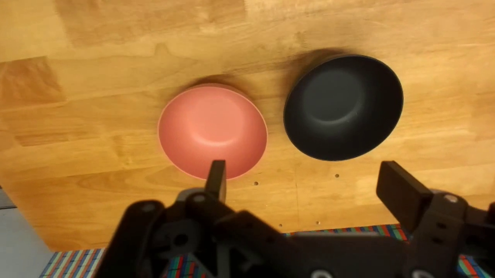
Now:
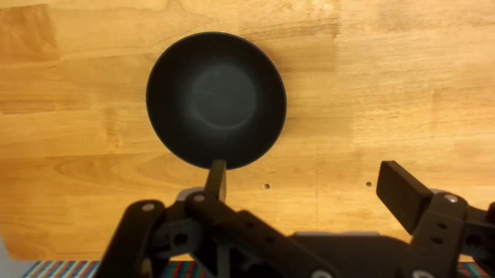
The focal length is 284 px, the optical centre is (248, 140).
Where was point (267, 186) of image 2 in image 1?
[256, 183]
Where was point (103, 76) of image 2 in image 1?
[107, 111]
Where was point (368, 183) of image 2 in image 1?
[336, 175]
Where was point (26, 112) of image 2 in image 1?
[43, 143]
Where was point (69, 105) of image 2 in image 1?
[80, 135]
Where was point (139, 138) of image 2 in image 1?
[145, 156]
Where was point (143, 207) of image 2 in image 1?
on the gripper
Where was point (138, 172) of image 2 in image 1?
[148, 181]
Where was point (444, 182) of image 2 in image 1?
hidden
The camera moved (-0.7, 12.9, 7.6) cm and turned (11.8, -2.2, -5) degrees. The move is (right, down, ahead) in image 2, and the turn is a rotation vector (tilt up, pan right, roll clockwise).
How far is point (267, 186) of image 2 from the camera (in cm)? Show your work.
In image 1: (256, 183)
Lens distortion: small
Corrected for the turn = (256, 183) rotated by (-11.8, 2.2, 5) degrees = (261, 247)
Parallax in y = 247 - 186 = 61 px
Pixels from centre = 247 - 140 = 107 px
Depth = (focal length * move down - pixels from centre * move ahead) / parallax = (284 * 12.9 - 107 * 7.6) / 61 = (3663.6 - 813.2) / 61 = 2850.4 / 61 = 46.7 cm
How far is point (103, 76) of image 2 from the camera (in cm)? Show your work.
In image 1: (107, 111)
Lens distortion: small
Corrected for the turn = (107, 111) rotated by (-11.8, 2.2, 5) degrees = (121, 158)
Parallax in y = 158 - 76 = 82 px
Pixels from centre = 158 - 140 = 18 px
Depth = (focal length * move down - pixels from centre * move ahead) / parallax = (284 * 12.9 - 18 * 7.6) / 82 = (3663.6 - 136.8) / 82 = 3526.8 / 82 = 43.0 cm
